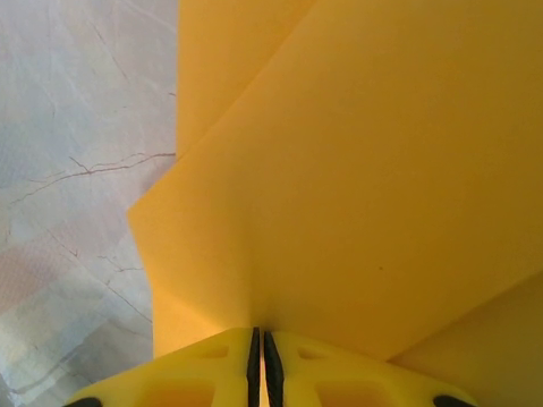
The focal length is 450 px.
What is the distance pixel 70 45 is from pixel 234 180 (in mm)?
47

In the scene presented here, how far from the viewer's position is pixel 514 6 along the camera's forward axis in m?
0.043

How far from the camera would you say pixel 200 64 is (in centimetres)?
7.1

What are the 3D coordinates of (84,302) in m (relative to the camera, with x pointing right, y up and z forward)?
(-0.063, -0.033, 0.150)

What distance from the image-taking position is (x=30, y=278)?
0.175m

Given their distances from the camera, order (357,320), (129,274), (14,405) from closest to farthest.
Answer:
(357,320) < (129,274) < (14,405)

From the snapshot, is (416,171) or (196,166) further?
(196,166)

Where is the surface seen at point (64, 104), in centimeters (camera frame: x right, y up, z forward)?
(-4.9, 2.3, 10.2)

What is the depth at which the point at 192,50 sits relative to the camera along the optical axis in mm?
71

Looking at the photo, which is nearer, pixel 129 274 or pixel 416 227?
pixel 416 227

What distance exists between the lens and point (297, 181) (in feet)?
0.231

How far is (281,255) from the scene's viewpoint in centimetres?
8.0

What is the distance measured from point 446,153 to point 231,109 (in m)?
0.034

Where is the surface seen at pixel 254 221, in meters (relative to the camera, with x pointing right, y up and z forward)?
(-0.003, -0.003, 0.080)

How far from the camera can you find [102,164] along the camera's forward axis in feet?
0.339

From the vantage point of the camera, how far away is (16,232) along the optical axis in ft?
0.527

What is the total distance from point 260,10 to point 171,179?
0.041 metres

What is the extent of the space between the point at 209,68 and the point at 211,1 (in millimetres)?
10

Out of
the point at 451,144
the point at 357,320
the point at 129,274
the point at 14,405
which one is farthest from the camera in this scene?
the point at 14,405

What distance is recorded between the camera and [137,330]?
0.133 metres

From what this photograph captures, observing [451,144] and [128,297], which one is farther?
[128,297]

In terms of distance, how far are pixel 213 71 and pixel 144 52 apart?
0.017 m
